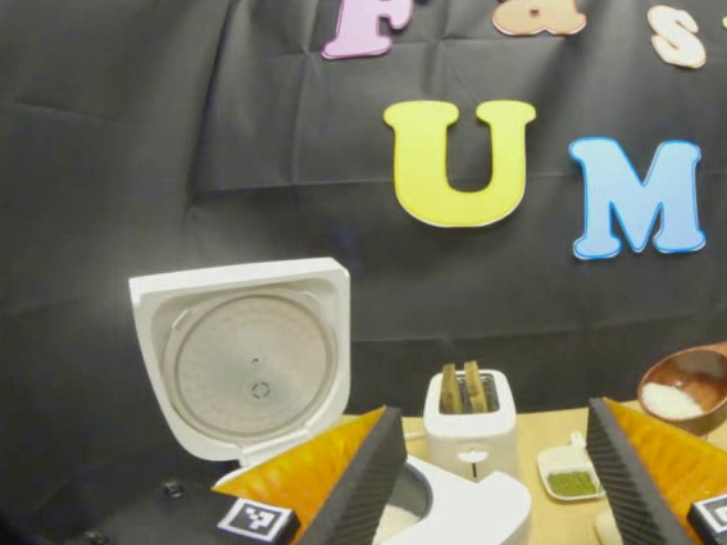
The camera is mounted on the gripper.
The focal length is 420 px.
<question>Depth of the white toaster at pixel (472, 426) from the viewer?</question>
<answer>52.0 centimetres</answer>
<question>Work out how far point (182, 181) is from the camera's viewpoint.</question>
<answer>96.5 centimetres</answer>
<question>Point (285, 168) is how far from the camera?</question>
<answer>96.5 centimetres</answer>
